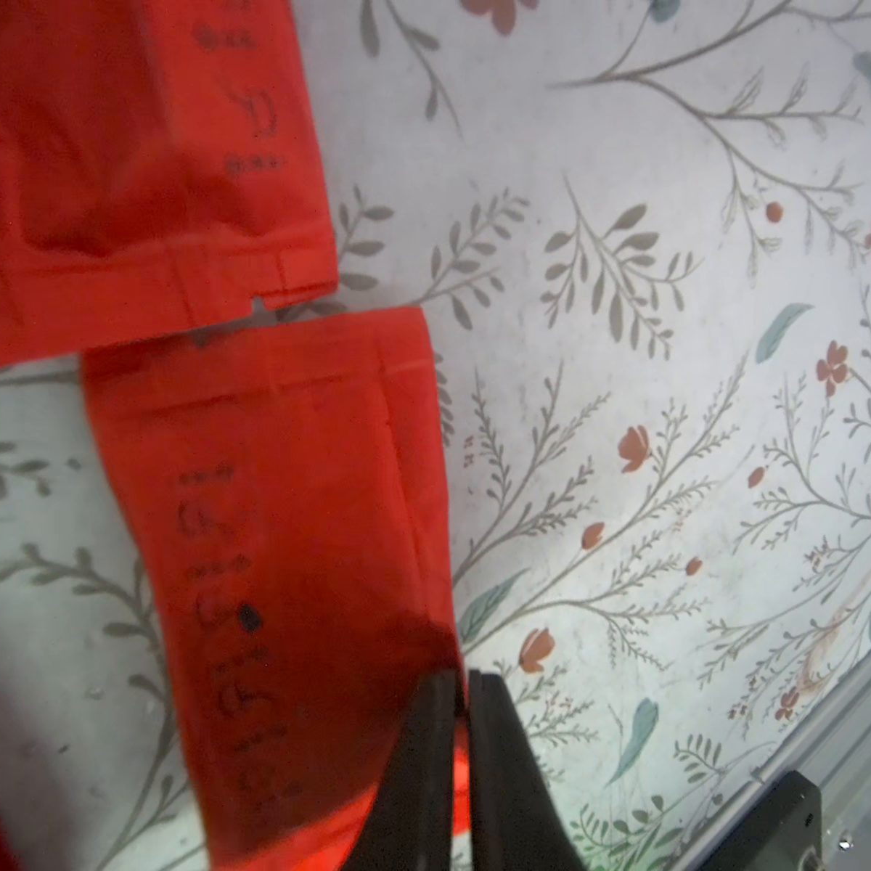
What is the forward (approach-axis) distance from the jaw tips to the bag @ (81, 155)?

0.6 cm

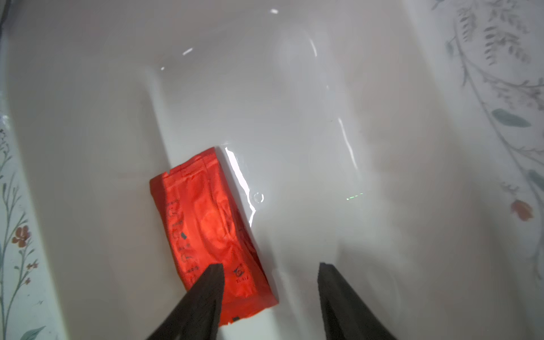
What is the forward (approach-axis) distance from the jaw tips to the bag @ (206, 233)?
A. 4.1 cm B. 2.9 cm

A. 4.1 cm

